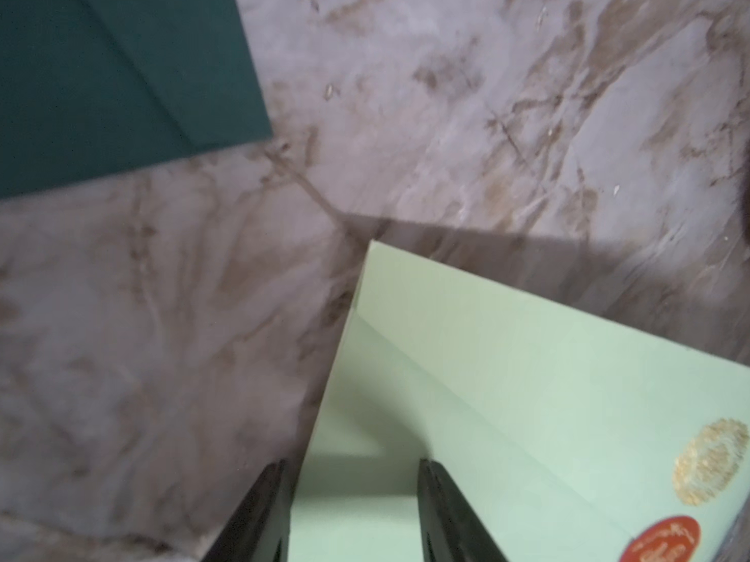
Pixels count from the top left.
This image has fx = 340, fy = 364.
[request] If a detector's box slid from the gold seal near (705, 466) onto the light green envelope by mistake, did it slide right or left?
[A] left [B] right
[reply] [A]
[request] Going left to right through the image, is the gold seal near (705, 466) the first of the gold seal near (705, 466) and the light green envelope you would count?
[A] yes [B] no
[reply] [B]
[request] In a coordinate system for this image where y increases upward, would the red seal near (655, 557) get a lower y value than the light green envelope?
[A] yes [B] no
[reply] [A]
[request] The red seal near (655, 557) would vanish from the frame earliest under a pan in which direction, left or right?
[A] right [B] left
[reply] [B]
